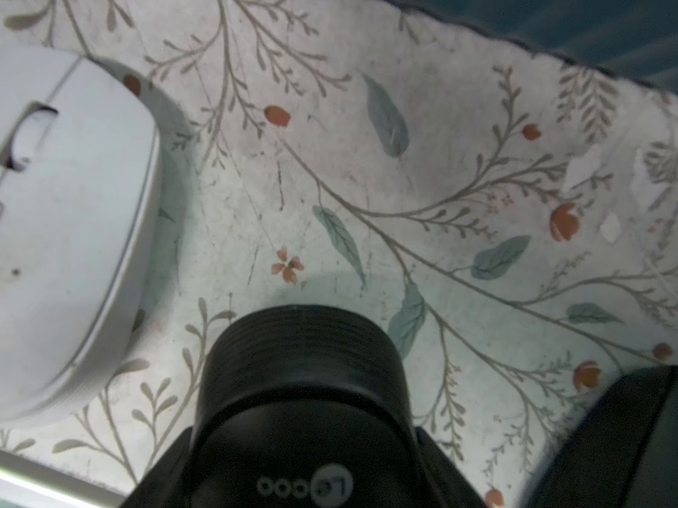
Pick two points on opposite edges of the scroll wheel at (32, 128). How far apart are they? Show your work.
Physical size ~ 1.6 cm
Opposite edges: (12, 167), (44, 107)
Size in the image = sqrt((44 - 12)**2 + (167 - 107)**2) = 68 px
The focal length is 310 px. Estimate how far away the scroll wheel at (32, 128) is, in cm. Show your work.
Depth = focal length * physical size / size in the image = 310 * 1.6 / 68 = 7.3 cm
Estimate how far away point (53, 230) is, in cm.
7.3
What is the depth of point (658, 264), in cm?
11.6
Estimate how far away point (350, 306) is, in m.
0.108
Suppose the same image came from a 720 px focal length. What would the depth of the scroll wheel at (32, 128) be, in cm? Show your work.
Depth = focal length * physical size / size in the image = 720 * 1.6 / 68 = 16.9 cm
